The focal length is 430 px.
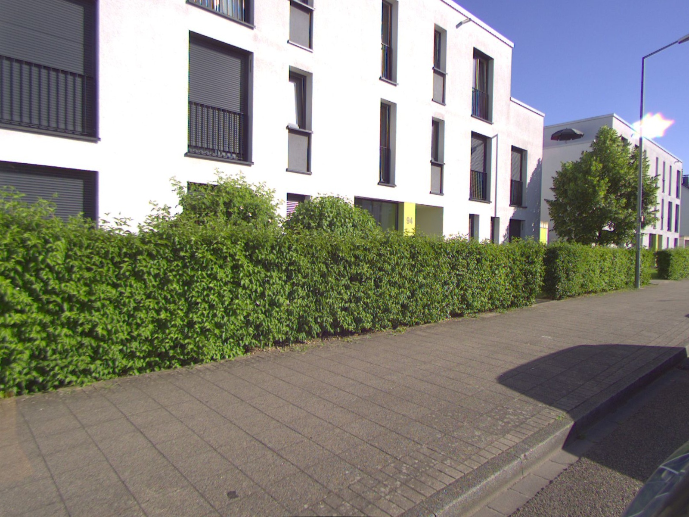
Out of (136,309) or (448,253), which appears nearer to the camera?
(136,309)

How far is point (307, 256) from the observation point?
5.78 m

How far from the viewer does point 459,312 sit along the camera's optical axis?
882 centimetres

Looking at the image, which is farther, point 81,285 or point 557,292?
point 557,292

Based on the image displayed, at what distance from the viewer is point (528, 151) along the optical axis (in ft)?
59.6

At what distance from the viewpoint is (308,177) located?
10288 millimetres

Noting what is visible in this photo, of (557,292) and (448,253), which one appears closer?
(448,253)

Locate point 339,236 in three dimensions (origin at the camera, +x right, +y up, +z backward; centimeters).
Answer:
(-8, 31, -614)

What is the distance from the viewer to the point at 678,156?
119 ft

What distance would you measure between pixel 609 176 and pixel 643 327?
11.0 m

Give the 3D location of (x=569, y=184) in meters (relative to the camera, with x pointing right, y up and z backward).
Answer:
(9.35, 2.99, -18.09)

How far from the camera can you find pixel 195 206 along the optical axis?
605 centimetres

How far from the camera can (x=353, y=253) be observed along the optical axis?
252 inches

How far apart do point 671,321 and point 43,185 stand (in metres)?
11.8

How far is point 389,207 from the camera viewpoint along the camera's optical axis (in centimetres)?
1333

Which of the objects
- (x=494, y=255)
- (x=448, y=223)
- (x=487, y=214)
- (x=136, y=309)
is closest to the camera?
(x=136, y=309)

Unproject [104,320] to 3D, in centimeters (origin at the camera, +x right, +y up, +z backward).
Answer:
(-236, -59, -414)

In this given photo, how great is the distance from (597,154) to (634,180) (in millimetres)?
1683

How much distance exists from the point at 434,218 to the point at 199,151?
8.40 metres

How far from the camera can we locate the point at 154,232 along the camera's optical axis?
14.7 ft

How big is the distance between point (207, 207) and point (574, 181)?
18508 millimetres

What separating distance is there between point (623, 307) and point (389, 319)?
6.66 metres

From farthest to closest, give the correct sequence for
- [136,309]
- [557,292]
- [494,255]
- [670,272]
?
1. [670,272]
2. [557,292]
3. [494,255]
4. [136,309]
